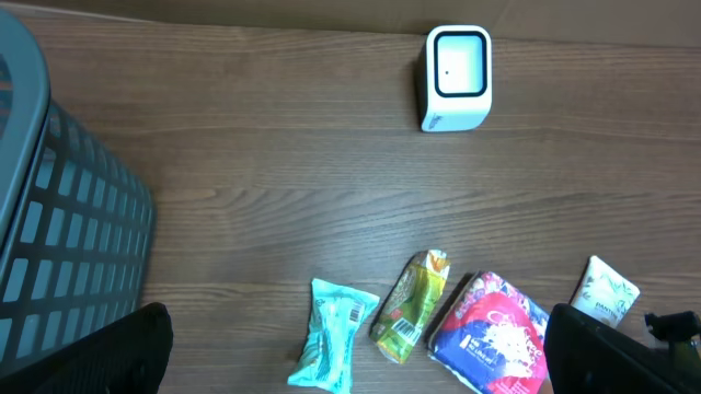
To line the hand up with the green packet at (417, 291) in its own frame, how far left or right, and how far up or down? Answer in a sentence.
Shift 7.6 centimeters to the right and 21.3 centimeters down.

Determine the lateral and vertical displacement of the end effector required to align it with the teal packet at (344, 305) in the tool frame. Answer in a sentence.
The alignment correction needed for the teal packet at (344, 305) in the gripper's own frame is 1.1 centimeters to the left and 23.5 centimeters down.

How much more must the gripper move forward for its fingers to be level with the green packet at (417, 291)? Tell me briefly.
26.0 centimeters or so.

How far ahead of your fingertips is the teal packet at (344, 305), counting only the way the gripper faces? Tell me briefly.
Still 25.9 centimeters.

